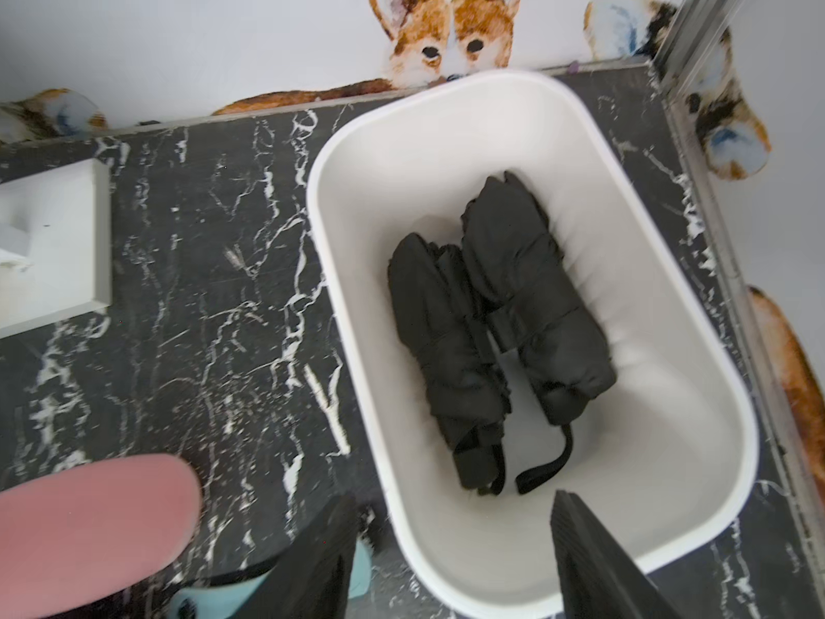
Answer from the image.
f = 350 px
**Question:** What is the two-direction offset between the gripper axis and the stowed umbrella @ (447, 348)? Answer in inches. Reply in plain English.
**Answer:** In the gripper's frame, pointing the fingers straight at the stowed umbrella @ (447, 348) calls for a shift of 0.3in left and 1.5in down.

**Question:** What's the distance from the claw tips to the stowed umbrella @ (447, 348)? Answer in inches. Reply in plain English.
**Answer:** The distance from the fingertips to the stowed umbrella @ (447, 348) is 5.7in.

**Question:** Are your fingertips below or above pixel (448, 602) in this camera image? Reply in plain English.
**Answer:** The fingertips appear above pixel (448, 602) in the camera image.

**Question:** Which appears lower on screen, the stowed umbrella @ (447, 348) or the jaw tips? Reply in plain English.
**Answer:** In the picture, the jaw tips appear lower than the stowed umbrella @ (447, 348).

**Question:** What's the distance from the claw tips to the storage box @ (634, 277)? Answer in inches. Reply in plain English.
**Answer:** The distance from the fingertips to the storage box @ (634, 277) is 6.1in.

